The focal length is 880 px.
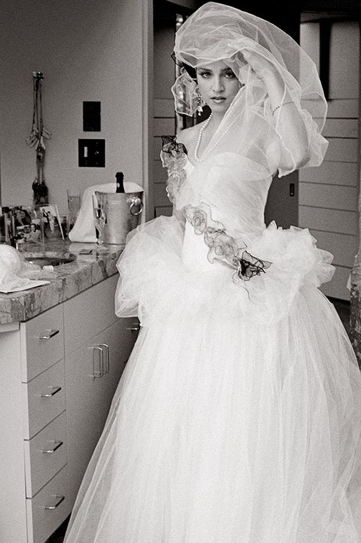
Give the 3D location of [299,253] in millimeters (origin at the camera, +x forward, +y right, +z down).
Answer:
(2609, 355, -54)

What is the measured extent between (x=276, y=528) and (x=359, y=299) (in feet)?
3.22

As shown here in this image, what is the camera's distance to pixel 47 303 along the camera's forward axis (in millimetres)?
2788

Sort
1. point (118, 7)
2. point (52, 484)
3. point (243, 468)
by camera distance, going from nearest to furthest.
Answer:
point (243, 468) → point (52, 484) → point (118, 7)

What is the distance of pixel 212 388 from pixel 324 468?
0.40 m

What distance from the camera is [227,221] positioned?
8.65ft

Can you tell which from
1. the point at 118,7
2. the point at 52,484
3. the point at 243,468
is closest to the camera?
the point at 243,468

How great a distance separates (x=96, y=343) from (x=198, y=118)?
73.5 inches

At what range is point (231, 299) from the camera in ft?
8.26

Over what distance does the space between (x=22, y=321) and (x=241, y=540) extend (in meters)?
0.90

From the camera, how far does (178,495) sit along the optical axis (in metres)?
2.51

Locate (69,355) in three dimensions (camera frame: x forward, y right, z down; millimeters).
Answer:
(3000, -378, 287)

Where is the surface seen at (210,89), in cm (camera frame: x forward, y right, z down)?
(270, 9, -56)

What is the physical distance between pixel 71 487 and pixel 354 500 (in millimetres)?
1009

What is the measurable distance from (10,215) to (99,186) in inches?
17.1

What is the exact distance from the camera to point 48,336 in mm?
2792

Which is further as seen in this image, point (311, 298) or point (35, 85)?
point (35, 85)

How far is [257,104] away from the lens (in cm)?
263

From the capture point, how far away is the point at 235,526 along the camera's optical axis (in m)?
2.43

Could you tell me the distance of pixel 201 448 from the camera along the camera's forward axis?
8.17 feet

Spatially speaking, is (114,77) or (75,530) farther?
(114,77)

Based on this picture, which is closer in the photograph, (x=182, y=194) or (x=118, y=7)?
(x=182, y=194)

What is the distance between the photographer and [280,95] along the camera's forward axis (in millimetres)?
2588
